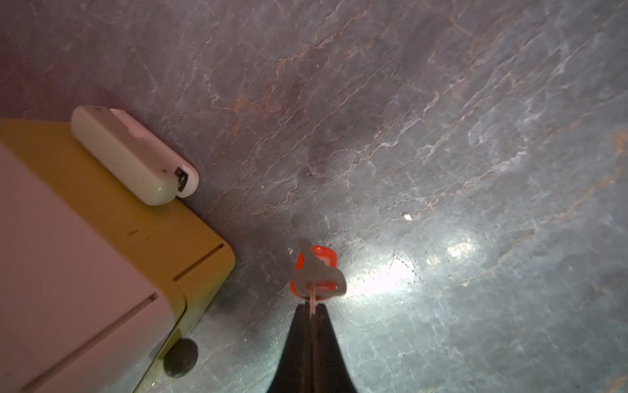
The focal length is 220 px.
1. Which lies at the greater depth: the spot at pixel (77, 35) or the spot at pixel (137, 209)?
spot at pixel (77, 35)
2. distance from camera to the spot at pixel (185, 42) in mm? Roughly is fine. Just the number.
184
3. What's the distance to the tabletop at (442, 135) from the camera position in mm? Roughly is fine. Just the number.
154
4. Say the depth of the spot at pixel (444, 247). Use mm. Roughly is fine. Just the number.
168
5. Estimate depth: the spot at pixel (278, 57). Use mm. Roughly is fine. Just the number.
169
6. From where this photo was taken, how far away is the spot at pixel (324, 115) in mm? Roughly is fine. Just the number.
170
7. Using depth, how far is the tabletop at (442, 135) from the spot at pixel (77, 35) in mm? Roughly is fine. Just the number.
335
